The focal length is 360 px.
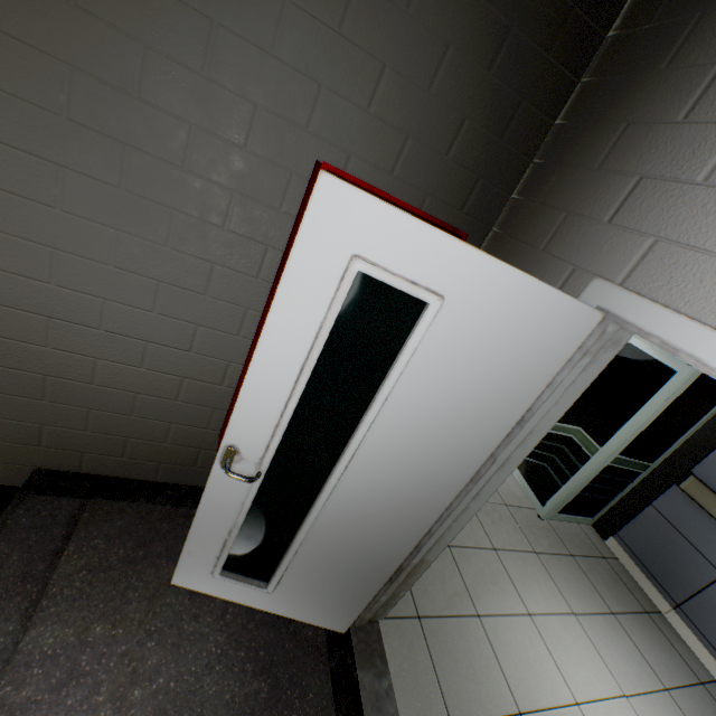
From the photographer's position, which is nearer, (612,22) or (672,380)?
(612,22)

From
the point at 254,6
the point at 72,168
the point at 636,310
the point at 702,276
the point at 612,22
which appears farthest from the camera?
the point at 612,22

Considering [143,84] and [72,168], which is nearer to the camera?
[143,84]

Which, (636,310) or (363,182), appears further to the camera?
(363,182)

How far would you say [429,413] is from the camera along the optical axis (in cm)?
133

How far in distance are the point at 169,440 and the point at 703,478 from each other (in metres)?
4.52

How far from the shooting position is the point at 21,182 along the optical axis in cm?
135

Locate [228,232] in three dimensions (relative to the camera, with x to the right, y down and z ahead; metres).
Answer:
(-0.57, -0.56, 1.59)

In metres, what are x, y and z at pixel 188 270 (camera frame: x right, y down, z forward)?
(-0.78, -0.40, 1.64)

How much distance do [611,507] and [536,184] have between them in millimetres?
3857

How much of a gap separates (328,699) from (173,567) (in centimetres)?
101

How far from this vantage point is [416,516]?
1568 mm

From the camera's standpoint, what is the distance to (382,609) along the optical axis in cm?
208

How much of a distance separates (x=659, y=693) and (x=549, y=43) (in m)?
4.10

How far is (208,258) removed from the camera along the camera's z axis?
163 centimetres

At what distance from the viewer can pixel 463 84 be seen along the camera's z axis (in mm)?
1475

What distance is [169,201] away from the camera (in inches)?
58.4

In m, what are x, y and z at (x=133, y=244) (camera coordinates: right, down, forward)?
(-0.96, -0.49, 1.54)

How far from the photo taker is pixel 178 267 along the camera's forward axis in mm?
1627

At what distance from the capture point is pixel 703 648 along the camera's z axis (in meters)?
3.02

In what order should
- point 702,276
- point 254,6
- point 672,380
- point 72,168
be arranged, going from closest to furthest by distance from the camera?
point 702,276 < point 254,6 < point 72,168 < point 672,380

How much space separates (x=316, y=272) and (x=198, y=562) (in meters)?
1.57

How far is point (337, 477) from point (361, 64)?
1.62 metres
